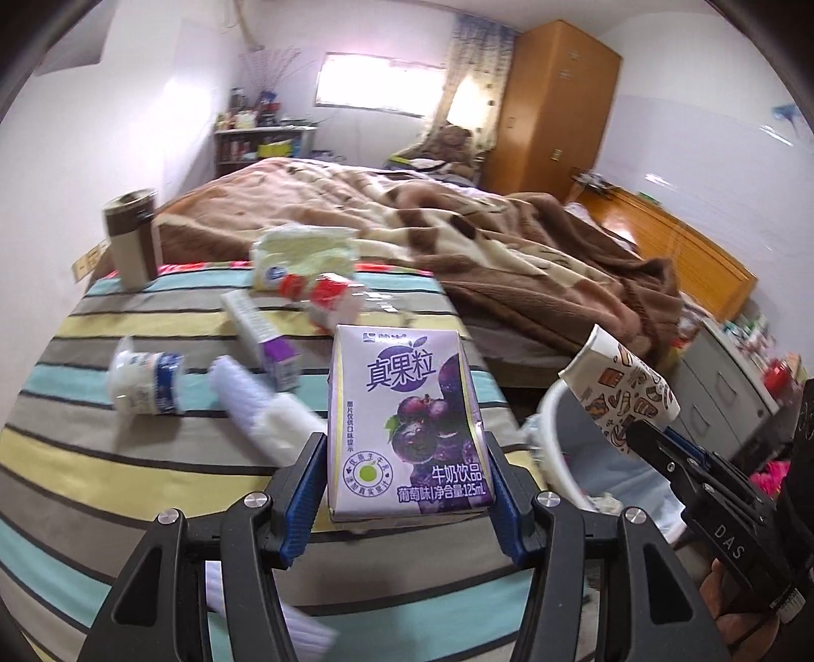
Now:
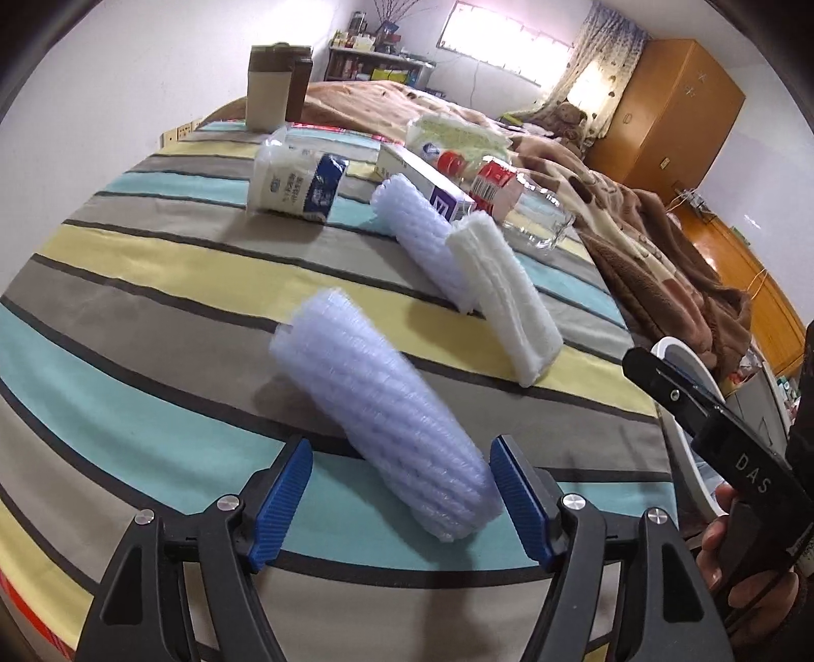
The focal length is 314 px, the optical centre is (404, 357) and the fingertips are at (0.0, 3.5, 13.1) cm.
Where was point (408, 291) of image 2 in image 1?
[251, 469]
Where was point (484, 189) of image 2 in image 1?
[318, 314]
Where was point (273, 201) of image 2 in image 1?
[135, 411]
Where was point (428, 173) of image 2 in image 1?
[257, 328]
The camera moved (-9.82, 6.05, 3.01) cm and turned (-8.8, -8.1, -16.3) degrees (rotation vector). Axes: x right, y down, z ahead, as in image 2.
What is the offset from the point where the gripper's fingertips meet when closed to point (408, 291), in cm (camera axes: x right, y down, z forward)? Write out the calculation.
In image 1: (251, 469)
Lens distortion: too large to triangulate
Estimated depth ≈ 19.0 cm
Right of the camera = (x - centre x) × depth / focal length = (408 - 404) × 19.0 / 314 = 0.2 cm
Down from the camera = (y - centre y) × depth / focal length = (291 - 357) × 19.0 / 314 = -4.0 cm
Offset = (right, down, depth) - fingertips = (0.2, -4.0, 19.0) - (0.0, 3.5, 13.1) = (0.2, -7.5, 5.9) cm
If I closed now, would that point be between the fingertips? no
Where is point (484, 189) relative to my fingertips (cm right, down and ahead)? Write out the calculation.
In image 1: (318, 314)
Lens distortion: too large to triangulate
Estimated depth ≈ 26.5 cm
Right of the camera ≈ 7.7 cm
Down from the camera ≈ -16.2 cm
Offset = (right, down, depth) - fingertips = (7.7, -16.2, 26.5) - (0.0, 3.5, 13.1) = (7.7, -19.7, 13.4) cm
If I closed now, would that point be between the fingertips? no
